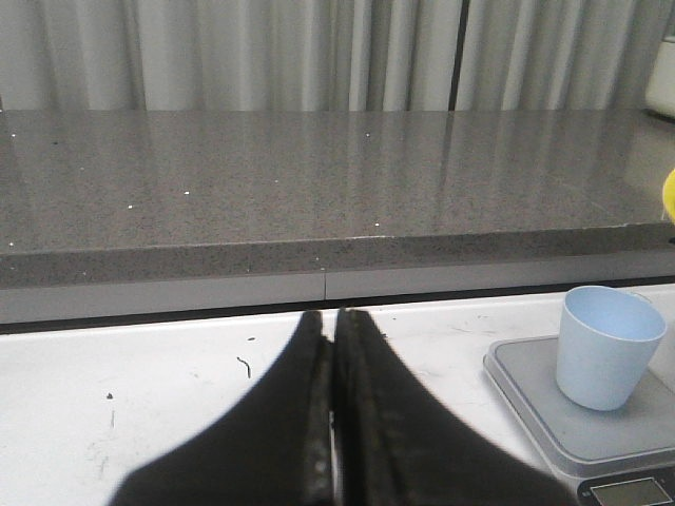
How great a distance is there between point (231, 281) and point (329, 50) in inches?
27.90

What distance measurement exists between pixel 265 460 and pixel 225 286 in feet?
1.769

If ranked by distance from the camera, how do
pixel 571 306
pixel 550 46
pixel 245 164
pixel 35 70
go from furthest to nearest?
pixel 550 46 → pixel 35 70 → pixel 245 164 → pixel 571 306

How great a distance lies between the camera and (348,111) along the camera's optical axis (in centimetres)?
116.0

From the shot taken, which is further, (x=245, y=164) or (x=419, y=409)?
(x=245, y=164)

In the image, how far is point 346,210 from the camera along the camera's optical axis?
25.71 inches

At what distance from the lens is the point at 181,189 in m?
0.698

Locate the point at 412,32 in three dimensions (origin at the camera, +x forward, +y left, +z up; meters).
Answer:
(1.132, -0.162, 0.430)

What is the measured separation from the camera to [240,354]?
0.539 meters

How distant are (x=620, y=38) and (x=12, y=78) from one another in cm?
129.9

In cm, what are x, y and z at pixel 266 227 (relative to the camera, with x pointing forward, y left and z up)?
(60.1, 8.4, 0.3)

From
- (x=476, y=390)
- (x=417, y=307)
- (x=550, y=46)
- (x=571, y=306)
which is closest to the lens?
(x=571, y=306)

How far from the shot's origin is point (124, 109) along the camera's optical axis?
1108 millimetres

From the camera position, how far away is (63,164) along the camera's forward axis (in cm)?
76.9

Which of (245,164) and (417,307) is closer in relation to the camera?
(417,307)

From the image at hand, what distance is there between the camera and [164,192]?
2.257ft

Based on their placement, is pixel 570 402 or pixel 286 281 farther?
pixel 286 281

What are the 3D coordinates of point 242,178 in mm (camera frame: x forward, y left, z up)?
(743, 139, 73)

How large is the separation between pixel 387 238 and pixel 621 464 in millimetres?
301

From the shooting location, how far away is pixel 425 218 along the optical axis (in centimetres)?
63.7

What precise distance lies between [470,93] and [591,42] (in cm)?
30.4

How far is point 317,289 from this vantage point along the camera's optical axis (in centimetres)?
61.1

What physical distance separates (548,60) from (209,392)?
3.590 ft
